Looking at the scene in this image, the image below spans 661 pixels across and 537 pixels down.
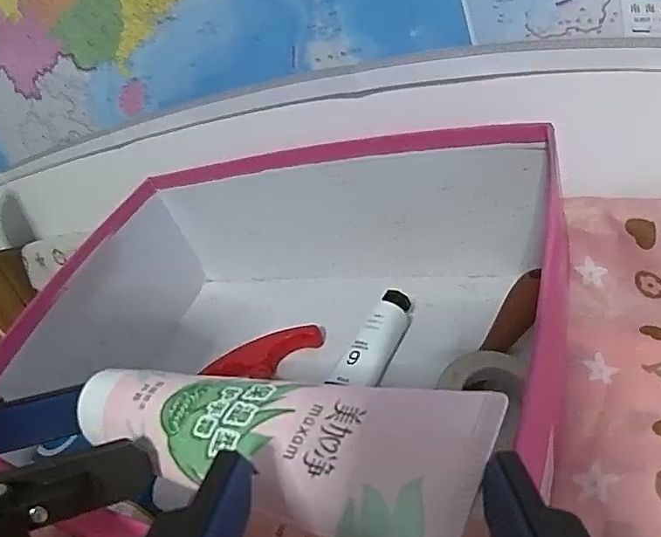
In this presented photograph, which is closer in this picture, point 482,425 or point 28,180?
point 482,425

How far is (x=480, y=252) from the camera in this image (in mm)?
322

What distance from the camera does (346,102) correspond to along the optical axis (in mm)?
340

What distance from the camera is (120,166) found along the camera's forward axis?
46.6cm

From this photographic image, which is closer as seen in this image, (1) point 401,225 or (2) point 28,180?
(1) point 401,225

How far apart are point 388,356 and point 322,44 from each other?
0.196m

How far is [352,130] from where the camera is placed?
1.156 ft

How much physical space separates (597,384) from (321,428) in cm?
19.1

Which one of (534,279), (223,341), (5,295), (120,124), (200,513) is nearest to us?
(200,513)

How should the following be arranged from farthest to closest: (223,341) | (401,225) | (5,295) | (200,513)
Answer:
1. (5,295)
2. (223,341)
3. (401,225)
4. (200,513)

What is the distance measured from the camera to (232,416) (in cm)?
14.7

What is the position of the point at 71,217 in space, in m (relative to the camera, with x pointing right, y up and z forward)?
(-0.288, 0.062, 0.550)

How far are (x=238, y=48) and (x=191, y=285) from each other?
0.191 meters

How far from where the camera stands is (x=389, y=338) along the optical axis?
30.7cm

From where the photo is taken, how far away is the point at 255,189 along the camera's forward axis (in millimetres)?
363

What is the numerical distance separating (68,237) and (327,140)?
33.2 centimetres

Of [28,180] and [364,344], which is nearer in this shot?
[364,344]

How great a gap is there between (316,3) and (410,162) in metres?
0.116

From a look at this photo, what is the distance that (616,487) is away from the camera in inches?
7.93

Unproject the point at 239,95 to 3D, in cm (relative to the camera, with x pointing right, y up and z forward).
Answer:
(-6.5, 12.4, 36.9)

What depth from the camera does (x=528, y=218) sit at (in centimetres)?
29.8

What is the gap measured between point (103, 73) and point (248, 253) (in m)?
0.201

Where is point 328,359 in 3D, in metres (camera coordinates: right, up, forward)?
(-0.001, -0.056, 0.333)
